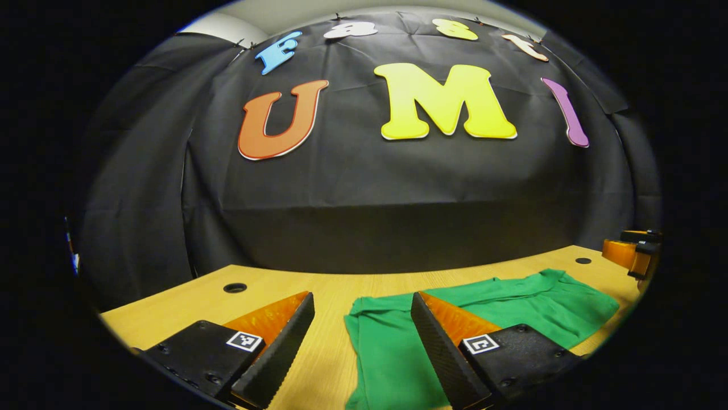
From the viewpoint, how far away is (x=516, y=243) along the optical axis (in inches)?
14.79

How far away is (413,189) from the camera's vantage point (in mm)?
396

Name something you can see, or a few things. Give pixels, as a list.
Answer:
- worktop (187, 302)
- green shirt (484, 307)

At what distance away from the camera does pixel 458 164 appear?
0.39 meters

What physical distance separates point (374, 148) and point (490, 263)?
466 millimetres

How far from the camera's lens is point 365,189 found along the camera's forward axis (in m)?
0.41

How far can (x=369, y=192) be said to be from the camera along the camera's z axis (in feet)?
1.33

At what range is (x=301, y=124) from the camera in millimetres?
437

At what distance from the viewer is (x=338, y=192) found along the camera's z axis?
0.41 m

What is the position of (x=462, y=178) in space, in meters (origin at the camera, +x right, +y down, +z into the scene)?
(0.239, -0.077, 0.386)

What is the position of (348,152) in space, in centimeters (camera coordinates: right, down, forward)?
(-3.1, -14.5, 41.3)

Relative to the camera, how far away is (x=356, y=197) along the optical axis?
16.09 inches

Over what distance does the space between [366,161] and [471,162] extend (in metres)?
0.26

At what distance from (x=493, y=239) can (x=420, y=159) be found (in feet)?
1.00
